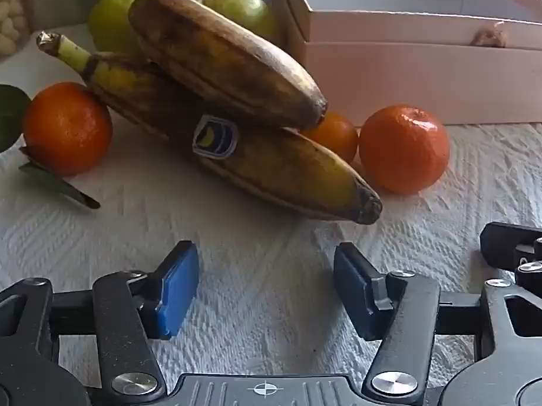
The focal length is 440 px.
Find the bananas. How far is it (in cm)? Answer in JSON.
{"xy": [241, 109], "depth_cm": 17.2}
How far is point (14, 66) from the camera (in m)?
0.33
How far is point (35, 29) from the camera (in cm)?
38.8
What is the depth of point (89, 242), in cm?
17.3
